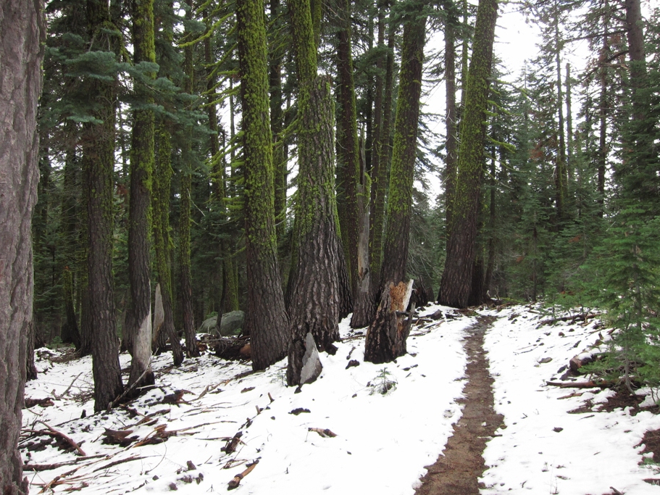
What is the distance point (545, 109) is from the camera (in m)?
22.8

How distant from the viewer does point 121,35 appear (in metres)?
7.63

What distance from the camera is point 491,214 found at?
18.5 m

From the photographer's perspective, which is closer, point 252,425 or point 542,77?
point 252,425

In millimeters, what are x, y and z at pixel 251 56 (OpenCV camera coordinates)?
(-1466, -3570, 7930)

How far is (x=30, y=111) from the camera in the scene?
7.45 ft

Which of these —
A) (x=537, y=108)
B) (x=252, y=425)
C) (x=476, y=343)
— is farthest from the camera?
(x=537, y=108)

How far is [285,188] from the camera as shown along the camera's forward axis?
12.7 m

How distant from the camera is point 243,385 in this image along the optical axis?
777cm

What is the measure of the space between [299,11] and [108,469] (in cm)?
835

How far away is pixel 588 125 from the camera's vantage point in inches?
604

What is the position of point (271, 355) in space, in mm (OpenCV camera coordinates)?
(-1124, 2067, 8107)

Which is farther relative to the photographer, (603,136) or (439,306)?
(603,136)

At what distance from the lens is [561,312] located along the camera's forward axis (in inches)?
364

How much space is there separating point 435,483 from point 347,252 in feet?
31.1

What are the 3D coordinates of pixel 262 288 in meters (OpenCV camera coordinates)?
(-1.26, 0.77, 7.89)

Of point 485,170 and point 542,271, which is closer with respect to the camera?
point 485,170

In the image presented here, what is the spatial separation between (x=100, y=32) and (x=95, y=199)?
129 inches

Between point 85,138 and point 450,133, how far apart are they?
12662 millimetres

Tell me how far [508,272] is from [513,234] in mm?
5209

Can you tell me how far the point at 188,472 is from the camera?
14.8 ft

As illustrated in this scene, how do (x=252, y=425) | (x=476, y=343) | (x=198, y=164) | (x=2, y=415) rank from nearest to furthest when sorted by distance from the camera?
(x=2, y=415) → (x=252, y=425) → (x=476, y=343) → (x=198, y=164)

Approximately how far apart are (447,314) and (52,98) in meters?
10.3
